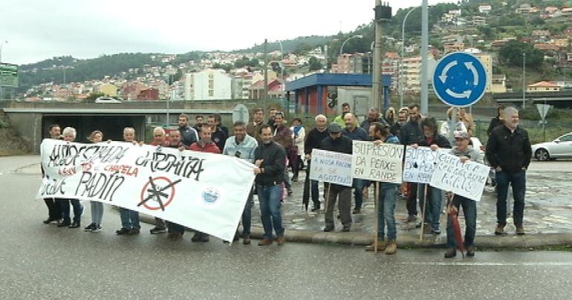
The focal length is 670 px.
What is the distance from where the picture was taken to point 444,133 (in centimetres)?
1317

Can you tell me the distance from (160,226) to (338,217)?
9.67 ft

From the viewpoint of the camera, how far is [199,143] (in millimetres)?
10594

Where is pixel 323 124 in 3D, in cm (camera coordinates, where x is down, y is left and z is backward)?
(-46, -67, -1202)

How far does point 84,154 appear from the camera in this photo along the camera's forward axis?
455 inches

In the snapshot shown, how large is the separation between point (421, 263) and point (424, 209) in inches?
53.7

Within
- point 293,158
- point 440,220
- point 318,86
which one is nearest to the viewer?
point 440,220

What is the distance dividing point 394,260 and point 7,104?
64.5 metres

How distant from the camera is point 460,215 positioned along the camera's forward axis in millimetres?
11492

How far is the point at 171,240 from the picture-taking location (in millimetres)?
10086

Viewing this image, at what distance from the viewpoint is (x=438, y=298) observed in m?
6.73

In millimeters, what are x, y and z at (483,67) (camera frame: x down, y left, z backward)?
(-1145, -2750, -9352)

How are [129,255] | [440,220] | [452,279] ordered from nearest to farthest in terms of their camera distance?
[452,279]
[129,255]
[440,220]

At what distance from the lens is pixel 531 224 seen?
10.7 meters

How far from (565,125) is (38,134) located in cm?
4501

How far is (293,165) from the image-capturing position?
15.7 meters

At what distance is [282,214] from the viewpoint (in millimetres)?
12117

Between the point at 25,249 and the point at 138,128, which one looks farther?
the point at 138,128

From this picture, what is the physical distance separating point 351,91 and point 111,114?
44.5m

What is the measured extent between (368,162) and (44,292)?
4.83 meters

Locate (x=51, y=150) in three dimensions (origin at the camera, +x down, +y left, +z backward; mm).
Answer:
(7, 4172, -11938)

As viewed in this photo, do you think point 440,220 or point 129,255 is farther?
point 440,220

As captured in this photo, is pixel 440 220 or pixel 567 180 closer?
pixel 440 220
